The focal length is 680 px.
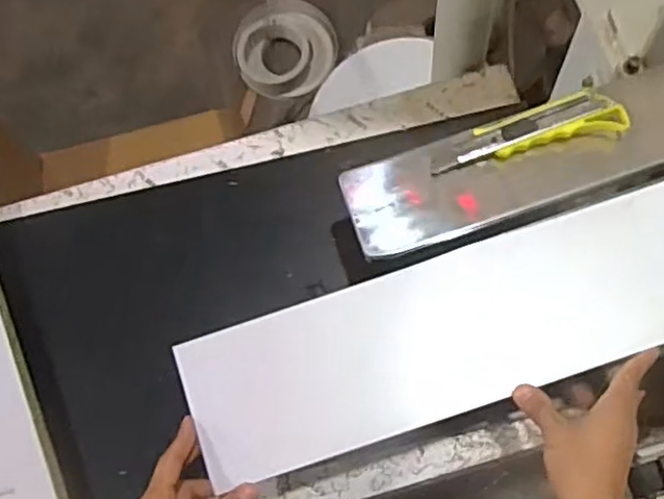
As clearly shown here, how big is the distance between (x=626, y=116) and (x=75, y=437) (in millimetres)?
601

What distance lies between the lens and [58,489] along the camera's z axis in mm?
657

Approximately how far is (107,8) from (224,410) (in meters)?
1.58

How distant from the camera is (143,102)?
72.46 inches

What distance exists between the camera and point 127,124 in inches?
71.72

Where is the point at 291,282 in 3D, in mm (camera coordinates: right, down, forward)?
(-40, 38, 712)

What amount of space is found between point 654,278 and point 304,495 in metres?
0.39

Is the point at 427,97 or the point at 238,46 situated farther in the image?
the point at 238,46

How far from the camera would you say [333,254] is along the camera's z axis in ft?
2.34

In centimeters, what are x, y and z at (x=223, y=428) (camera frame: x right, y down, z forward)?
(-9.5, 15.8, 58.5)

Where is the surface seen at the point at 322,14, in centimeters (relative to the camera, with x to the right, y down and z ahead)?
(-1.7, -54.9, 177.2)

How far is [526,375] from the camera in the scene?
58.1 cm

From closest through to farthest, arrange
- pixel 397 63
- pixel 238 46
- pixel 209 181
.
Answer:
pixel 209 181
pixel 397 63
pixel 238 46

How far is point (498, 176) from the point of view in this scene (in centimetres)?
63.3

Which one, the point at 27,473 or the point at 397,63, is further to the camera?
the point at 397,63

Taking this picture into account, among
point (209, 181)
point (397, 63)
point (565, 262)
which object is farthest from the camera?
point (397, 63)

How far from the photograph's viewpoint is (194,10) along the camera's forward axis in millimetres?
1885

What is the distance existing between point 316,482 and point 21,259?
0.39 metres

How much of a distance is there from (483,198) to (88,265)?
0.41 metres

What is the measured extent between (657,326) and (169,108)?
1525 mm

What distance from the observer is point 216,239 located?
0.74 metres

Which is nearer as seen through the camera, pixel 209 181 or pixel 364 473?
pixel 364 473

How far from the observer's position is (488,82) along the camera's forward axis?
0.78 m
